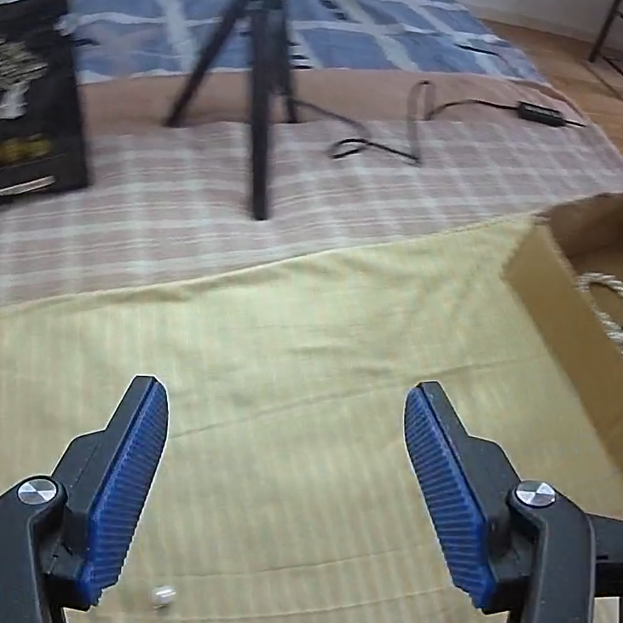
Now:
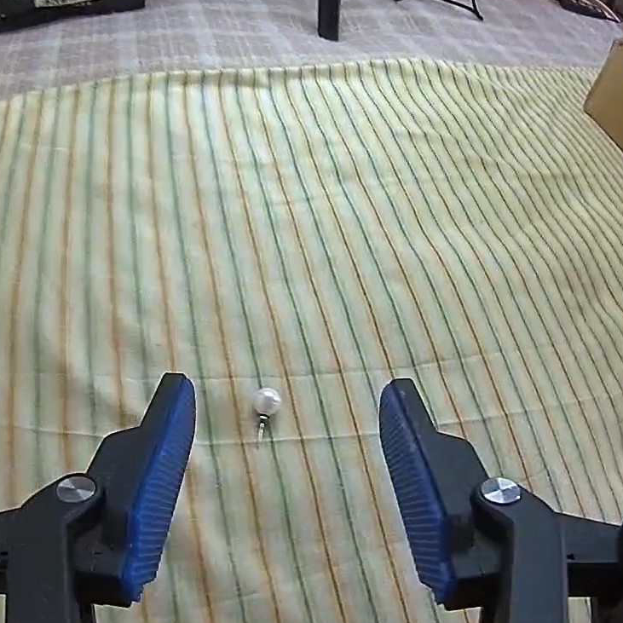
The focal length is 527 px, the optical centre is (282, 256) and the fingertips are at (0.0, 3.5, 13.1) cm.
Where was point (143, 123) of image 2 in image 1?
[81, 346]
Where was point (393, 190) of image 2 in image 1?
[282, 414]
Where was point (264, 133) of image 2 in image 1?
[180, 356]
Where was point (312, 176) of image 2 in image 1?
[214, 403]
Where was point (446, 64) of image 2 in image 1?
[360, 251]
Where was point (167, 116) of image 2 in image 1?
[100, 339]
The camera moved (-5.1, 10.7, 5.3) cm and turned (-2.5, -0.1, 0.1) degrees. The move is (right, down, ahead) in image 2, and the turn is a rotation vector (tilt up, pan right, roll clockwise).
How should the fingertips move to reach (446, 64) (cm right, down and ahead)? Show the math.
Match in image 1: (360, 251)
Lens distortion: too large to triangulate
Estimated depth ~ 31.5 cm
Right of the camera ~ 10.7 cm
Down from the camera ~ -12.5 cm
From the fingertips = (right, down, depth) - fingertips = (10.7, -12.5, 31.5) - (0.0, 3.5, 13.1) = (10.7, -16.0, 18.4) cm
Between the fingers? no
